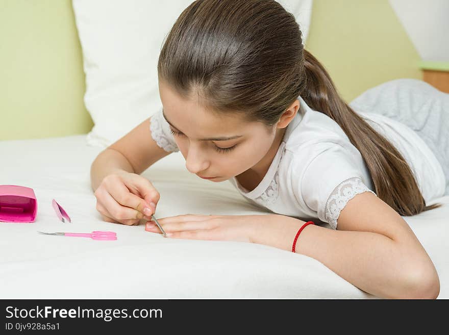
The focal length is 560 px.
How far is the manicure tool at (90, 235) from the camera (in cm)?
88.2
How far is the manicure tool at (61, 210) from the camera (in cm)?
100.3
